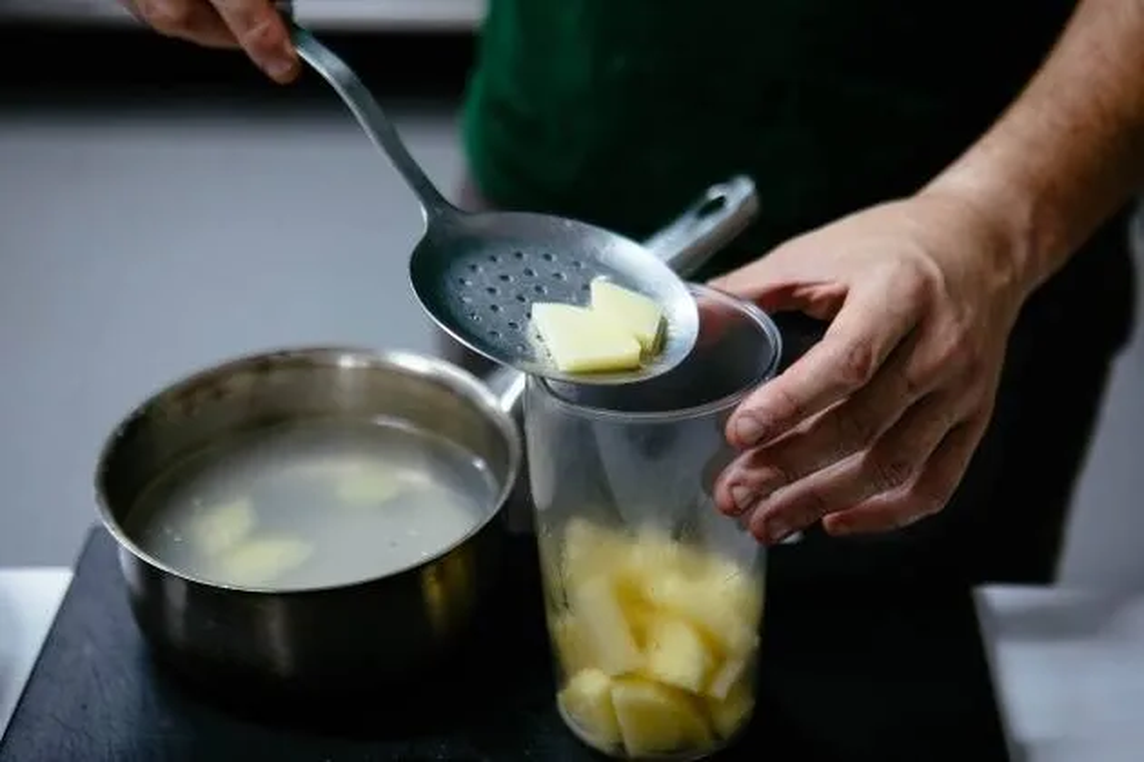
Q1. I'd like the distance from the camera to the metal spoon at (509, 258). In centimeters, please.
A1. 105.4

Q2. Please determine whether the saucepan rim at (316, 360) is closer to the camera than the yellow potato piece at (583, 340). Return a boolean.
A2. false

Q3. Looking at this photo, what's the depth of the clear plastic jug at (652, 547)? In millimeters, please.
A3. 996

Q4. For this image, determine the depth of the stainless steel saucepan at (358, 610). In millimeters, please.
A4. 1004

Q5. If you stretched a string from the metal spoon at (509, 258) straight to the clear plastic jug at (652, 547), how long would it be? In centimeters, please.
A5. 14.1

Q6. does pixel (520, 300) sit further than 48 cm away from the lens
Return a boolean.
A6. true

